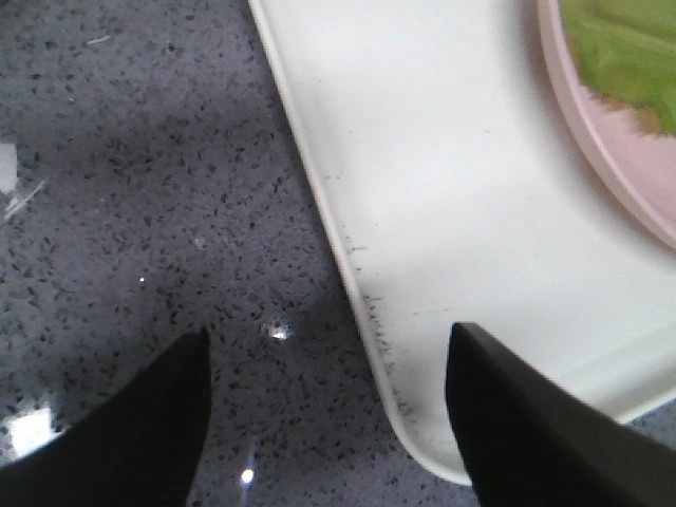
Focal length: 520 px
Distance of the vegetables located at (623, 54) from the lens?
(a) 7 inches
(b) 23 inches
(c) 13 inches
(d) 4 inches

(a) 7 inches

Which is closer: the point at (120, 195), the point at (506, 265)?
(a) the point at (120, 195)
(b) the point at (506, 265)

(a) the point at (120, 195)

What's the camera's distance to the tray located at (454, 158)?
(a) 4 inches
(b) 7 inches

(b) 7 inches

